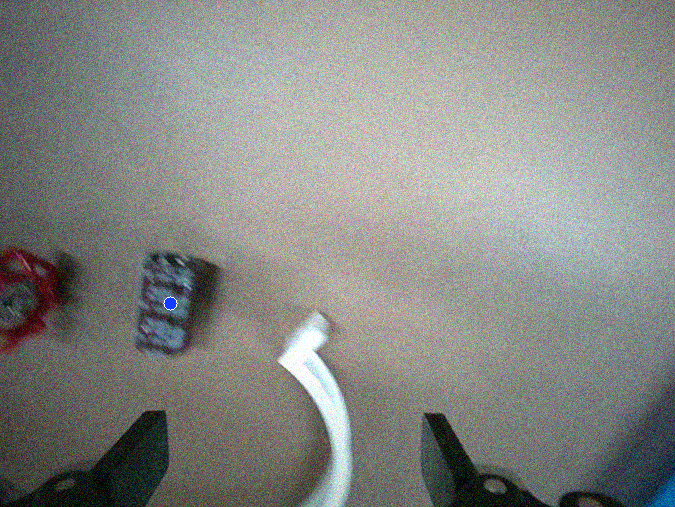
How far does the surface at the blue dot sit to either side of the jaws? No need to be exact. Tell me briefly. From here, 6 centimeters left.
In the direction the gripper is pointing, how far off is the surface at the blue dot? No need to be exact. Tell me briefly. About 4 centimeters along the axis.
